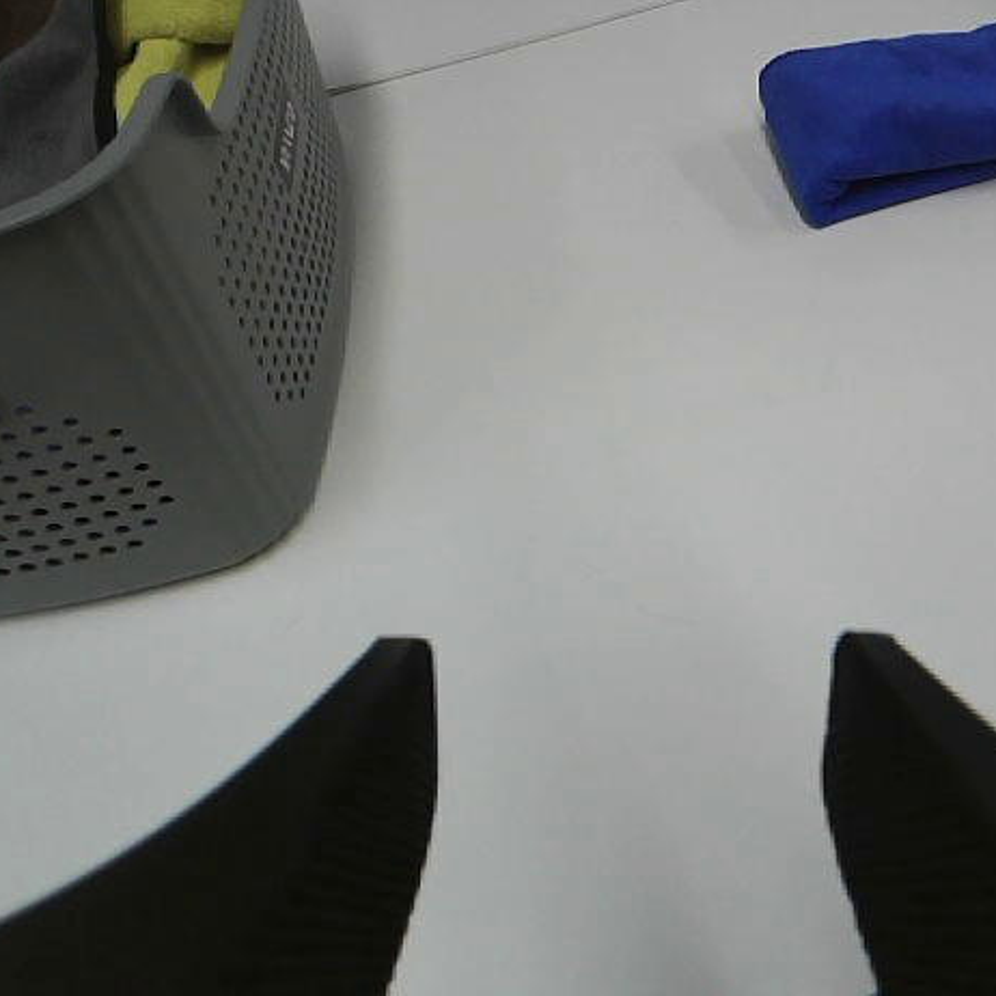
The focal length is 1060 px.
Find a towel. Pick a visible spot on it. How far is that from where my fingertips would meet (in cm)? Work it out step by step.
Where the fingertips would meet: pixel (627, 711), depth ≈ 12.1 cm
Towel: pixel (878, 123), depth ≈ 53.6 cm
Forward = object depth − fingertip depth = 53.6 − 12.1 = 41.5 cm
Right of the fingertips ≈ 12.6 cm
Down from the fingertips ≈ -18.6 cm
Straight-line distance = √(forward² + right² + down²) = √(41.5² + 12.6² + (-18.6)²) = 47.2 cm
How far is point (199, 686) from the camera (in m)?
0.420
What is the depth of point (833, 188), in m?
0.546
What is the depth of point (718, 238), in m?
0.558
